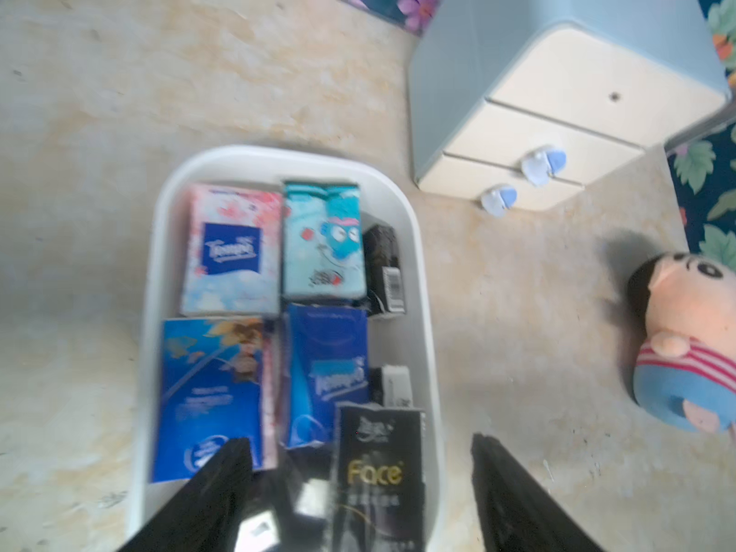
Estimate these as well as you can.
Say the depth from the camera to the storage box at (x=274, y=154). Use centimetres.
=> 19.8 cm.
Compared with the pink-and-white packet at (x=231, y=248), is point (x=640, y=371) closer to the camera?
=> No.
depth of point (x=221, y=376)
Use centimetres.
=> 16.0 cm.
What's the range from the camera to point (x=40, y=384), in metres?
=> 0.184 m.
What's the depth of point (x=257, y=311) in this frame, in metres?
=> 0.176 m.
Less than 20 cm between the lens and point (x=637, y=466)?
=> No.
